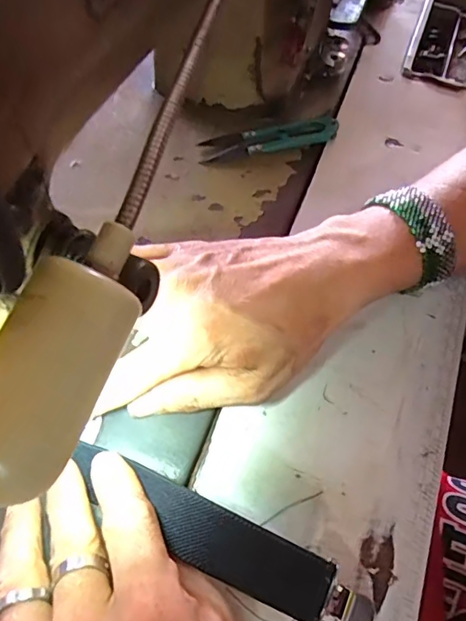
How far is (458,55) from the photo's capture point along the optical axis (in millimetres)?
430

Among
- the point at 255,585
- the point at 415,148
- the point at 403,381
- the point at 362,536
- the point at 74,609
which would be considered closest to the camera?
the point at 74,609

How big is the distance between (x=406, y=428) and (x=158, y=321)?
5.72 inches

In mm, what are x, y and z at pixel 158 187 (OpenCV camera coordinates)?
(-51, -84, 323)

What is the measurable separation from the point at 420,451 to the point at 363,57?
32.5cm

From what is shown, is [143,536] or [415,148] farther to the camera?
[415,148]

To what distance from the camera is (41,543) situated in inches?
7.55

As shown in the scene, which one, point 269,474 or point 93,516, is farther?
point 269,474

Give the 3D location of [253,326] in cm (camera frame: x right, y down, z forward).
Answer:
(1.0, 0.7, 22.2)

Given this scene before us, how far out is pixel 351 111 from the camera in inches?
14.50

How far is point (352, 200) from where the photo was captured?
0.33 m

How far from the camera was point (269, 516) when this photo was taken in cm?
22.9

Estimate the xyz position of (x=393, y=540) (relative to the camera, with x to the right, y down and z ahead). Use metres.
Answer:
(0.078, 0.112, 0.230)

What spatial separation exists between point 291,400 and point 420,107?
0.867 ft

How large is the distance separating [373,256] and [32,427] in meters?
0.18

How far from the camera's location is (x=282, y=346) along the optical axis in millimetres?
227

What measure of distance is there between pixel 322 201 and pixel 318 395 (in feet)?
0.47

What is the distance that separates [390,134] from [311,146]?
6.3 cm

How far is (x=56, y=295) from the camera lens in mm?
115

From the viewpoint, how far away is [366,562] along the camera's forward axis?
0.729ft

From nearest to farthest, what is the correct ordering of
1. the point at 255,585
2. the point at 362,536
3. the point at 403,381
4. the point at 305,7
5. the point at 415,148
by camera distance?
the point at 255,585, the point at 362,536, the point at 403,381, the point at 305,7, the point at 415,148

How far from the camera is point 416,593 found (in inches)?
9.08

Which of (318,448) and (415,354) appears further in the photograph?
(415,354)
